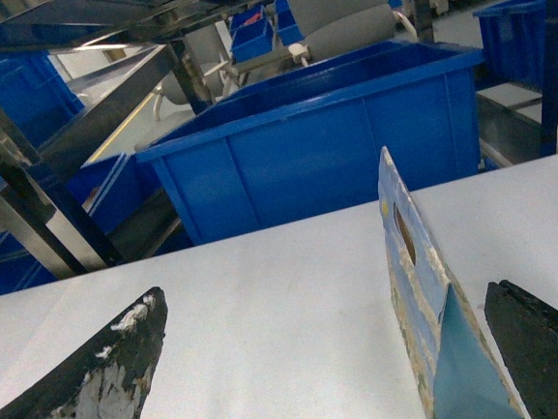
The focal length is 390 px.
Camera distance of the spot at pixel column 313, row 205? 0.555 m
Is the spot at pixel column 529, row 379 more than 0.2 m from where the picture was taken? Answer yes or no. no
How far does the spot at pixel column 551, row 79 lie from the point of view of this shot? 0.387 m
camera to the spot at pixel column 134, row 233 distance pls 0.729 m
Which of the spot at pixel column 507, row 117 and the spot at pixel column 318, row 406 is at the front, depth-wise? the spot at pixel column 318, row 406
